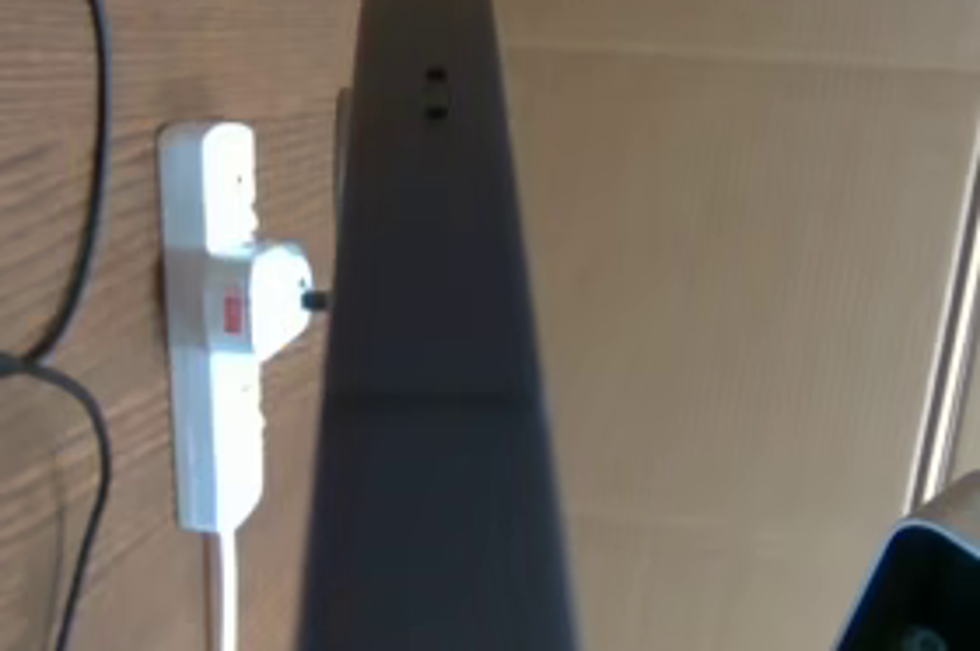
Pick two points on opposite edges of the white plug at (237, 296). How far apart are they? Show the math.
Actual span: about 20.1 cm
Endpoints: (229, 125), (248, 513)
Span in pixels = sqrt((248 - 229)^2 + (513 - 125)^2) = 388 px
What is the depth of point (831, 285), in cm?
86.8
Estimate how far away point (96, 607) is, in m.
0.518
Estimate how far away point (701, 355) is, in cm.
90.8
